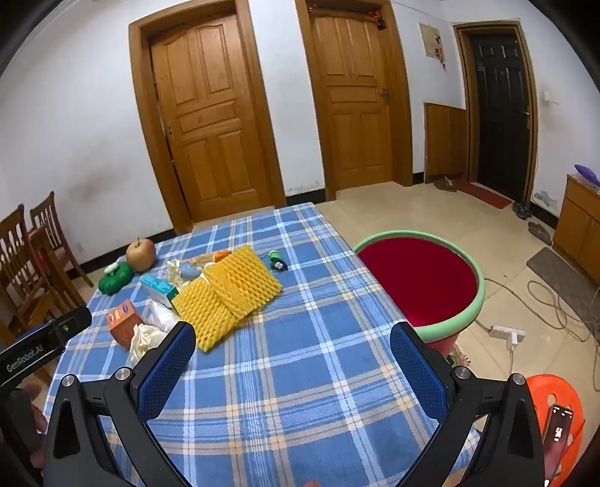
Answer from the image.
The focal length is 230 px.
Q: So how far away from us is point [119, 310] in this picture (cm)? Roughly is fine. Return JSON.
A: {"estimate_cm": 25}
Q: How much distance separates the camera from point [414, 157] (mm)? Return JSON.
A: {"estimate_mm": 1975}
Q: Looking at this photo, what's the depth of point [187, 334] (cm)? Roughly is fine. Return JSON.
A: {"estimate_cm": 10}
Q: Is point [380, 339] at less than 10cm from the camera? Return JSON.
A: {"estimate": false}
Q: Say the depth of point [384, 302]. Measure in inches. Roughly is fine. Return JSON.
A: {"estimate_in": 10}
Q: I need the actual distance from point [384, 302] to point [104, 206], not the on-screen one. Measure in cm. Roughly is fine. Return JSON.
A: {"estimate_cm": 218}
